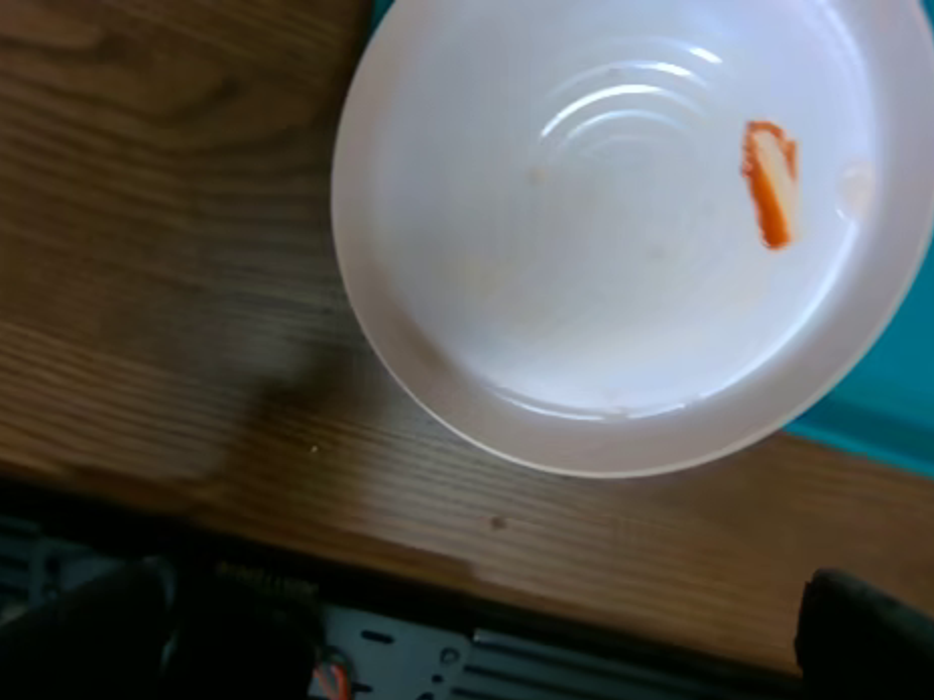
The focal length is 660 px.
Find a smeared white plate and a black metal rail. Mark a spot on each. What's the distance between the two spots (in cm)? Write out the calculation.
Smeared white plate: at (620, 241), depth ≈ 21.8 cm
Black metal rail: at (438, 656), depth ≈ 31.5 cm
Gap in the image plane ≈ 19.4 cm
Depth gap = 31.5 − 21.8 = 9.7 cm
Straight-line distance = √(gap in the image plane² + depth gap²) = √(19.4² + 9.7²) = 21.7 cm
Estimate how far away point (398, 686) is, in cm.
32.7
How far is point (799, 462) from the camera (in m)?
0.27
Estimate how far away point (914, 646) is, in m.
0.07
